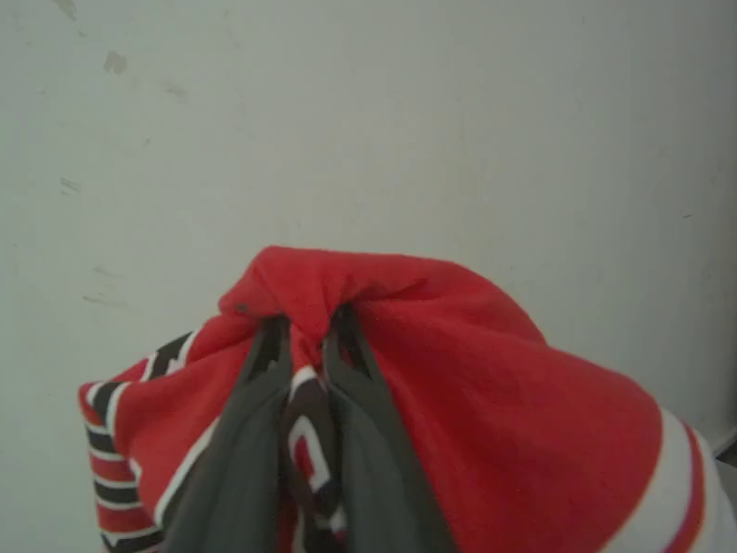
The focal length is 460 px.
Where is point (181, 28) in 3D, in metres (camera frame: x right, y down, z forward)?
(-0.134, -0.178, 0.308)

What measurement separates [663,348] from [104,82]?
0.774 metres

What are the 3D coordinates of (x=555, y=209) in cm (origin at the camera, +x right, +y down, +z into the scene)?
(20.6, -7.5, 53.1)

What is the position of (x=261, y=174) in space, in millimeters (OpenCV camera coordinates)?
(-88, -83, 366)

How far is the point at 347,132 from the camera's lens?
0.393 meters

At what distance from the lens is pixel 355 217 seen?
1.383ft

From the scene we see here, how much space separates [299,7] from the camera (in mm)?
343

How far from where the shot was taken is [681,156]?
613 millimetres

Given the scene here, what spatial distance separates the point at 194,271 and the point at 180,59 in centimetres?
16.1

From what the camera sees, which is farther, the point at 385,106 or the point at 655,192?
the point at 655,192

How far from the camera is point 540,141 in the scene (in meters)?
0.495

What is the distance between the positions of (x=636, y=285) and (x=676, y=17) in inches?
12.95

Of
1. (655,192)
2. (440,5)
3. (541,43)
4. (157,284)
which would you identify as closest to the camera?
(157,284)

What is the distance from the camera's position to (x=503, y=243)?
1.677 feet

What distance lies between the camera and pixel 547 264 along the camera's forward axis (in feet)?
1.798

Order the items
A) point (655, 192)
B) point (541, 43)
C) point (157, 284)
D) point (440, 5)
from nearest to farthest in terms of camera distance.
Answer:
point (157, 284) → point (440, 5) → point (541, 43) → point (655, 192)

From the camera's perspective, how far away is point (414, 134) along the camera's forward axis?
1.396 ft

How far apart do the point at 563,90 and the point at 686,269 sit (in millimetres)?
362

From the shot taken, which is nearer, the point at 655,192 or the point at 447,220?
the point at 447,220

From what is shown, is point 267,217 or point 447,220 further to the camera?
point 447,220

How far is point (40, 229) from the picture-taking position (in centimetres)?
29.7

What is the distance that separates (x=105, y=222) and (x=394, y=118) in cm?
25.6

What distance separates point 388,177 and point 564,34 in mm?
243
